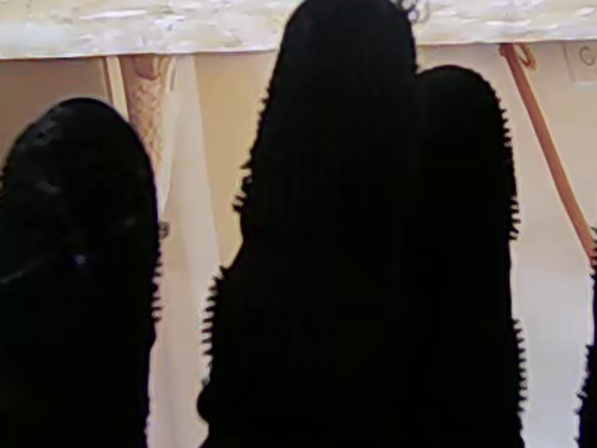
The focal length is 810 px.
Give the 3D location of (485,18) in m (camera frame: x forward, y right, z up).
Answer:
(0.468, 0.113, 0.124)

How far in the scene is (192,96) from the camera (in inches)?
18.27

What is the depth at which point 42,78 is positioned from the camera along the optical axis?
1.443 feet

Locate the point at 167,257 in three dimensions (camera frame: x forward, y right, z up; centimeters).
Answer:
(43.7, -6.5, -1.6)

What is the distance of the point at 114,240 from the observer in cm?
9.6

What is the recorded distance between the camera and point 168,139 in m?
0.454

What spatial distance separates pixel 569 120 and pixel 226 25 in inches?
10.30

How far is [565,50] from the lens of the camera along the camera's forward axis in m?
0.555

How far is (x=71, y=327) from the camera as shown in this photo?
0.097 metres

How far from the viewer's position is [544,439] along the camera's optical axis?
0.488 metres

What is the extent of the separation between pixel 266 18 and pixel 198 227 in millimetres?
116

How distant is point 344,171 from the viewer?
0.268ft

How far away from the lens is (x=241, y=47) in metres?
0.469

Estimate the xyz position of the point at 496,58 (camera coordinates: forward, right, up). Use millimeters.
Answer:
(537, 136, 115)
